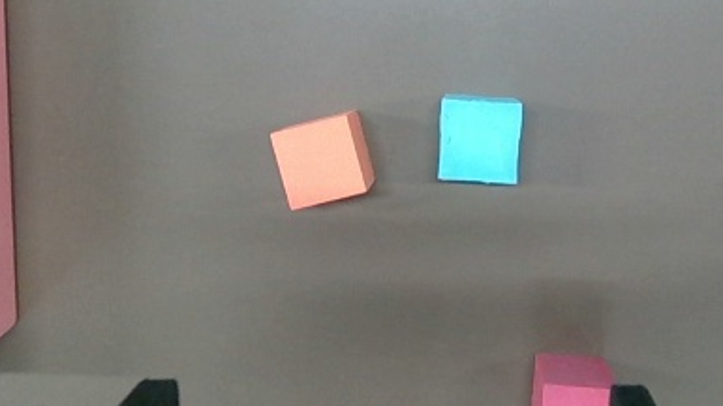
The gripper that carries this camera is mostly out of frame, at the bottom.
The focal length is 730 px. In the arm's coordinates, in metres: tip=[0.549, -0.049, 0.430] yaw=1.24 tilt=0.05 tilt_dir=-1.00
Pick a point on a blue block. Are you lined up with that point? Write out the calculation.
Blue block: pixel (481, 126)
Going straight down, the gripper lands at: (445, 143)
Offset right in the picture ~ 0.026 m
Offset up in the picture ~ 0.012 m
Picture right, in the arm's axes = (cos(yaw), sin(yaw)) = (cos(1.24), sin(1.24)) = (0.325, 0.946)
Picture up, in the arm's axes = (-sin(yaw), cos(yaw)) = (-0.946, 0.325)
Move = offset right * picture right + offset up * picture up = 0.026 * (0.325, 0.946) + 0.012 * (-0.946, 0.325) = (-0.003, 0.028) m
Goal = tip + move = (0.549, -0.049) + (-0.003, 0.028) = (0.546, -0.021) m
Length of the move = sqrt((-0.003)**2 + 0.028**2) = 0.028 m
Lined up (within 0.02 m)? 0.028 >= 0.02, so no
